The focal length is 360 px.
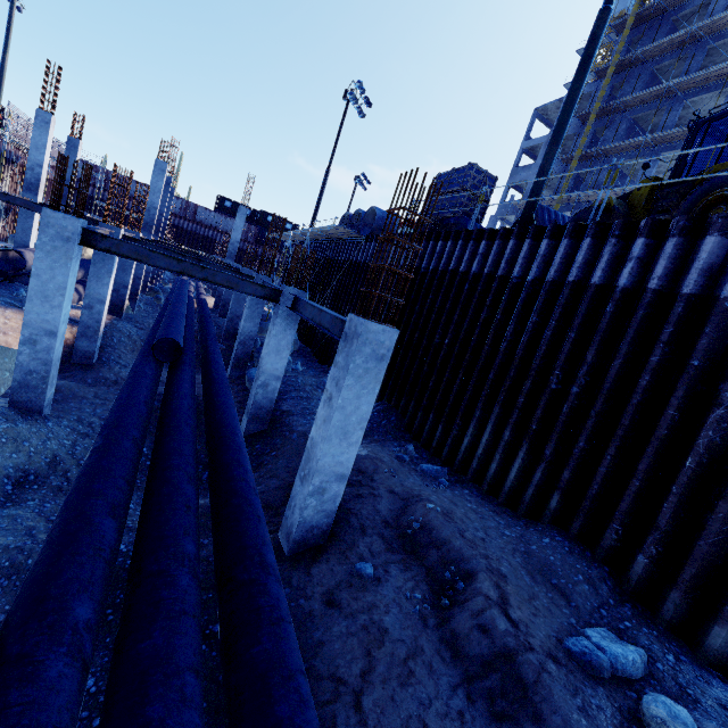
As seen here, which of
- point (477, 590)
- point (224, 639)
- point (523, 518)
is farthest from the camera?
point (523, 518)

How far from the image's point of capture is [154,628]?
299 cm

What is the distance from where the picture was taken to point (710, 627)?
4.73 m

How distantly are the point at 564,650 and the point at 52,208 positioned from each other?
37.1ft

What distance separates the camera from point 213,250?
159 feet

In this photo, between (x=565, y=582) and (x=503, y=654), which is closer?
(x=503, y=654)

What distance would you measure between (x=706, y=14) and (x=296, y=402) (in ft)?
144

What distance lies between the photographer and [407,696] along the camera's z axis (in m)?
3.87

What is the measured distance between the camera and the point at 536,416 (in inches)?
293

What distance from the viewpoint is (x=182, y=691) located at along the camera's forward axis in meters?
2.65

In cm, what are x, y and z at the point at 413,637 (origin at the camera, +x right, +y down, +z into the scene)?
(61, 336, 448)

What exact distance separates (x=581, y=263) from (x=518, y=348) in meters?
2.13

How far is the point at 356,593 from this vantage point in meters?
5.13

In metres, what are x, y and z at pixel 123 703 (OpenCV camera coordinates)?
(-1.67, 2.35, 2.52)

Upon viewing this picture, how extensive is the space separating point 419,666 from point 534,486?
4.20 m

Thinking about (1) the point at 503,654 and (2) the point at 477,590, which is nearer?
(1) the point at 503,654

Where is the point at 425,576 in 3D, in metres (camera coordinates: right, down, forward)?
(0.93, 3.18, 5.46)

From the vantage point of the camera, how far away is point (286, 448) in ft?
30.2

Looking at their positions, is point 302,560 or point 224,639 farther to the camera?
point 302,560

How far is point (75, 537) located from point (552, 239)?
9.47 metres

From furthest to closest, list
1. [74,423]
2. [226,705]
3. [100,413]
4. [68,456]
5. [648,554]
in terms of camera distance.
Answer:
[100,413]
[74,423]
[68,456]
[648,554]
[226,705]

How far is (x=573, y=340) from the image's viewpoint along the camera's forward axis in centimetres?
713

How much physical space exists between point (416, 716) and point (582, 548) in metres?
3.96
